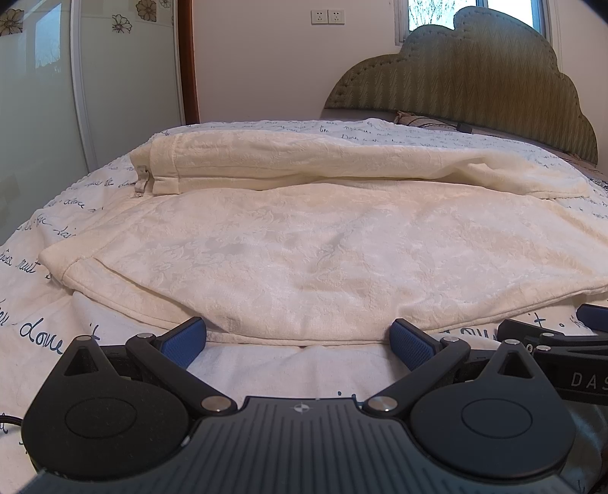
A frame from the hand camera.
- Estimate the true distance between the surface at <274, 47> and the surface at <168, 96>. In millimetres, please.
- About 627 mm.
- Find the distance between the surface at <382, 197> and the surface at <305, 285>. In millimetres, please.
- About 145 mm.
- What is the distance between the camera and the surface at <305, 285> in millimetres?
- About 168 mm.
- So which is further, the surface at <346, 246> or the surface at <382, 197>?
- The surface at <382, 197>.
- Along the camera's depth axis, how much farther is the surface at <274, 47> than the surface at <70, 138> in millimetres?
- About 614 mm.
